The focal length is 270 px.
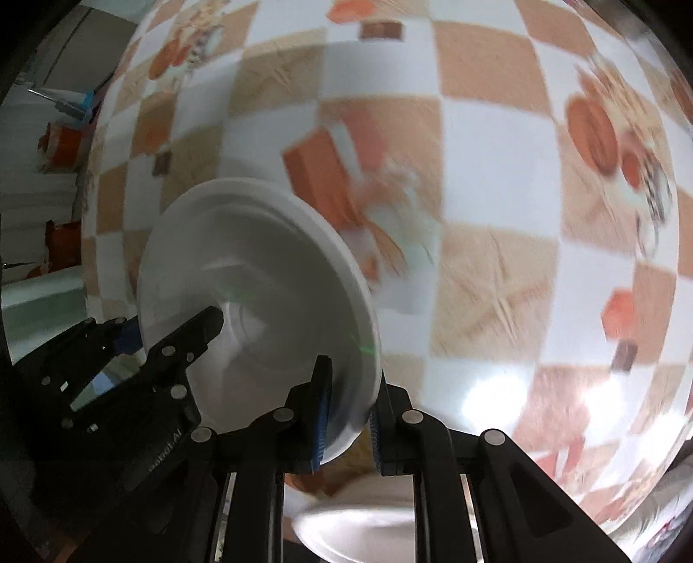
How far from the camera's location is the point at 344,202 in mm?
126

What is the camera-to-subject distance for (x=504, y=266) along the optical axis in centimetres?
11.2

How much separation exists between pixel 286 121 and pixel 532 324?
6.74 inches

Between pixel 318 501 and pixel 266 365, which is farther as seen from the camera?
pixel 318 501

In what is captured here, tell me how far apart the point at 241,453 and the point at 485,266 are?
0.12 meters

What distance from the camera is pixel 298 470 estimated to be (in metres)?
0.06

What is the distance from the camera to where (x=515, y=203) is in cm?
10.5

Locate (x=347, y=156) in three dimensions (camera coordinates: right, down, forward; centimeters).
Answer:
(0.0, -6.8, 12.1)

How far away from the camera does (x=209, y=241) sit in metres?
0.12

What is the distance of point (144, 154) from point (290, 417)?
0.24m

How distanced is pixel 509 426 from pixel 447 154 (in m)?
0.15

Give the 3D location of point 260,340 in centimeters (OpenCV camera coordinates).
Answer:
(-4.8, 2.6, 14.4)

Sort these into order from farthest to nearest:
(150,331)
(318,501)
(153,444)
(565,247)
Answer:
(318,501) > (150,331) > (565,247) > (153,444)

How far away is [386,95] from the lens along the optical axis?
4.29 inches

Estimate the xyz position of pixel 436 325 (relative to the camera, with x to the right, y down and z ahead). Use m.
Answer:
(0.044, 0.015, 0.126)

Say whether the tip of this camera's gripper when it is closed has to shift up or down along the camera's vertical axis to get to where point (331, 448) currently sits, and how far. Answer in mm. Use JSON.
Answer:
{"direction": "down", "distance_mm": 30}

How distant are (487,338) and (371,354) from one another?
69mm

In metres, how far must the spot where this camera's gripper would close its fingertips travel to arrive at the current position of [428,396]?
0.05

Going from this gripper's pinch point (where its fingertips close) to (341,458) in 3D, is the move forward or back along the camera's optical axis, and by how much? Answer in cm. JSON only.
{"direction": "forward", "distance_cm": 2.8}

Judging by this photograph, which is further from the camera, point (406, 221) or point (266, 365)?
point (266, 365)

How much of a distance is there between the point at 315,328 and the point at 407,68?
0.15 metres

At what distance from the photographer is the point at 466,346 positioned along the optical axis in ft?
0.41

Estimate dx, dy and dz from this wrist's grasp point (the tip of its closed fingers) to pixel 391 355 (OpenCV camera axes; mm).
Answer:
(22, -5, 5)

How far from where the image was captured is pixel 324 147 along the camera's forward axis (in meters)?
0.12

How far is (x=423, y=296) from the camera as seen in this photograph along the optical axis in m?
0.12

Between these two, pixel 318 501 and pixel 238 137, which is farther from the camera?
pixel 318 501

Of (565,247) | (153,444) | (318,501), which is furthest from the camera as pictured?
(318,501)
